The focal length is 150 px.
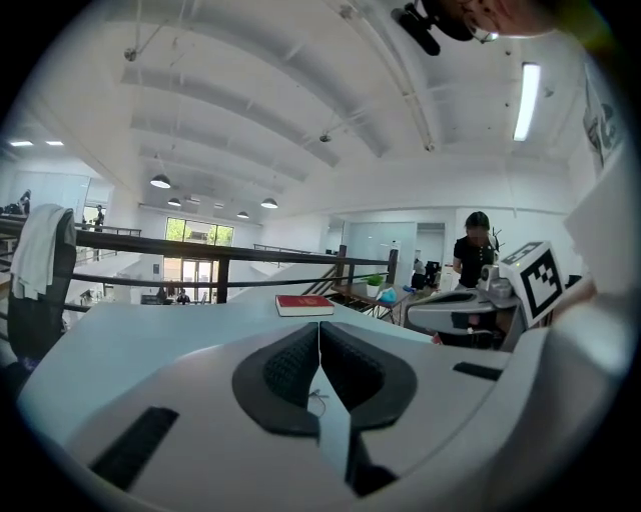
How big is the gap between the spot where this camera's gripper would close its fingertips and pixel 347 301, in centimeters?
191.9

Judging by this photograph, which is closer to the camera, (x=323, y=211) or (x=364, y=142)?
(x=364, y=142)

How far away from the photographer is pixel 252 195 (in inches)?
246.82

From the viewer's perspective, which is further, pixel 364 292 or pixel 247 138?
pixel 247 138

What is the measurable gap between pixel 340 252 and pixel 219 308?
3.594 meters

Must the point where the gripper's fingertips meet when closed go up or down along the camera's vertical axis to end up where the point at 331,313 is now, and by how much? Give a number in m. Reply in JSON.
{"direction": "down", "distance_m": 0.271}

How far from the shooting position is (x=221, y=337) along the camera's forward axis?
0.408m

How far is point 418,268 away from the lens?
445.5 centimetres

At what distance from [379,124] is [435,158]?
4.719ft

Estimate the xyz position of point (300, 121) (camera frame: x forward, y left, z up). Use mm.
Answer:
(2835, 400, 2990)

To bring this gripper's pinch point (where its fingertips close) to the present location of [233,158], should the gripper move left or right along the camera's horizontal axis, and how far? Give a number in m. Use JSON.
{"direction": "left", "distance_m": 2.742}

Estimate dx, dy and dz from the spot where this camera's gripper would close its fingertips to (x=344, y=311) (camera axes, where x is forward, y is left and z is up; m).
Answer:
(0.698, -0.136, -0.290)

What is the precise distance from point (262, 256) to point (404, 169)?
147.17 inches

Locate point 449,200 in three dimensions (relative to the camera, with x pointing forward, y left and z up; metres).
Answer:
(2.325, -2.561, 0.987)

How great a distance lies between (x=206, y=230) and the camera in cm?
535.5

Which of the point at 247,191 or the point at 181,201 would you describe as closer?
the point at 181,201

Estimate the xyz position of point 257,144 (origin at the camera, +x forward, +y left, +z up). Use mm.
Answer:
(3695, 1762, 3111)

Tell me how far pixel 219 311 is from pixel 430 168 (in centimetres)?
408.3

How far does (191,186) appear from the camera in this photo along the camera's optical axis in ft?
15.186

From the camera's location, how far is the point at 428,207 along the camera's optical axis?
2.682 meters

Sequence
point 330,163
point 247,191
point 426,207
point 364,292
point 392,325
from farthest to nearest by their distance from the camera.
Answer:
point 247,191 > point 330,163 > point 426,207 > point 364,292 > point 392,325

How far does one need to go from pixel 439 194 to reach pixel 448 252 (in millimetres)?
2040

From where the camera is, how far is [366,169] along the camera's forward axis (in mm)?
3800

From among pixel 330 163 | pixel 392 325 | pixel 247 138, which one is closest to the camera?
pixel 392 325

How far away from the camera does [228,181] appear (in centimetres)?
537.7

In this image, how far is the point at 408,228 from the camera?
4607 mm

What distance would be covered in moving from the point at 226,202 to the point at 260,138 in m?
3.479
